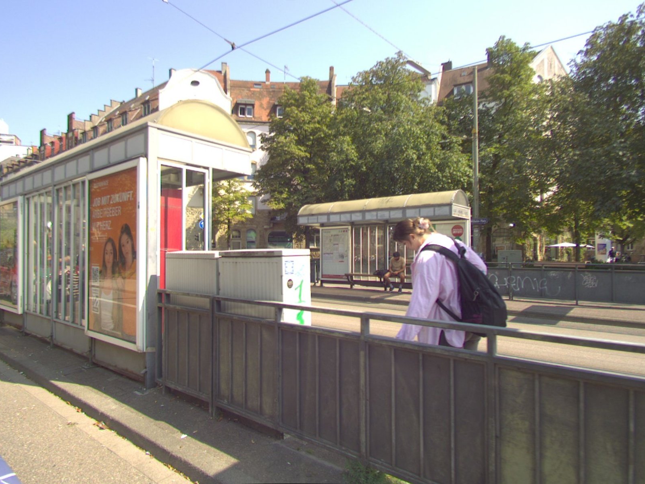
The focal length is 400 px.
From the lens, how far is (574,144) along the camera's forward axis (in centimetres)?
1776

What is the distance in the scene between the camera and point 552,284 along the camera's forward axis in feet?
34.1

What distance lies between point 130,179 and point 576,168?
1755 centimetres

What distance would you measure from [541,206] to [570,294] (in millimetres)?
16002

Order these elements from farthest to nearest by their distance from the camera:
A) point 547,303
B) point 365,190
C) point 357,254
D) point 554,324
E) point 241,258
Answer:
point 365,190 > point 357,254 > point 547,303 > point 554,324 > point 241,258

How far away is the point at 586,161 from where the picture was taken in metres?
17.7

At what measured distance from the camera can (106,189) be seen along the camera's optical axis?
13.9 feet

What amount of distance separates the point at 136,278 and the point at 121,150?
1414mm

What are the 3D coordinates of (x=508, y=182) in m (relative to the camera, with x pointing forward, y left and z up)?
(22.78, -10.12, 3.13)

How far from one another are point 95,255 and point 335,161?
790 inches

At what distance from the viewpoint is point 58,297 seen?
5252 millimetres

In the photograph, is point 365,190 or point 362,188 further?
point 365,190

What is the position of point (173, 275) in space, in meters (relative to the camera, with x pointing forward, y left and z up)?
(4.24, 1.62, -0.35)

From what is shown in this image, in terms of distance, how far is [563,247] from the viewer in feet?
134

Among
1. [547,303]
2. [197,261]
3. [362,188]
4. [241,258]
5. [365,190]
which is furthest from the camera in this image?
[365,190]

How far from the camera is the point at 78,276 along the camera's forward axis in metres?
4.78

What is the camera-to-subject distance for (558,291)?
10.3m

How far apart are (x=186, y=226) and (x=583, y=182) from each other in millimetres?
18603

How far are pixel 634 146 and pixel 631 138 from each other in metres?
1.17

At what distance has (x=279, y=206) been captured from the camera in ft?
85.6

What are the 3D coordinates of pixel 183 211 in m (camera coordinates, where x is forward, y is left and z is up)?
(4.16, 1.47, 0.32)

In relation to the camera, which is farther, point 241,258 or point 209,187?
point 209,187

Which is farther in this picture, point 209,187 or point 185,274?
point 209,187
